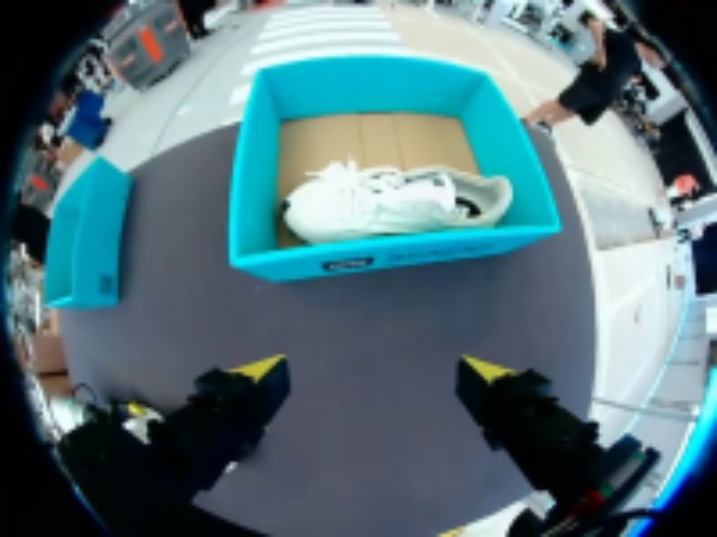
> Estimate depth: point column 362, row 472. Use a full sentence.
Along the camera's viewing axis, point column 362, row 472 is 291 millimetres out.
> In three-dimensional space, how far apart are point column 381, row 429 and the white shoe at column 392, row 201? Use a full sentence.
Measured in 3D, the distance from point column 381, row 429 to the white shoe at column 392, row 201 is 320 millimetres.
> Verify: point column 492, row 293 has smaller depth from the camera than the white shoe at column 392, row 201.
no
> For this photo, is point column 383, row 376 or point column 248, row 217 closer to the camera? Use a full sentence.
The nearer to the camera, of point column 383, row 376 and point column 248, row 217, is point column 248, row 217.
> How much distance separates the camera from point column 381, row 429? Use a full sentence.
The estimated depth of point column 381, row 429 from the camera is 306 millimetres.
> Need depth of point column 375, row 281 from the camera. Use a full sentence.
Point column 375, row 281 sits 333 millimetres from the camera.
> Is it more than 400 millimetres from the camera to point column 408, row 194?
no
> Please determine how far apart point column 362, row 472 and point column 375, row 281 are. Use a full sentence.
In the real scene, point column 362, row 472 and point column 375, row 281 are separated by 323 millimetres, point to point.
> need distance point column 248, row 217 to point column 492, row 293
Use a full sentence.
Between point column 248, row 217 and point column 492, row 293, the distance is 361 millimetres.
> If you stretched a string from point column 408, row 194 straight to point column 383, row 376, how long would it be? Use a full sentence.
Going straight from point column 408, row 194 to point column 383, row 376 covers 246 millimetres.
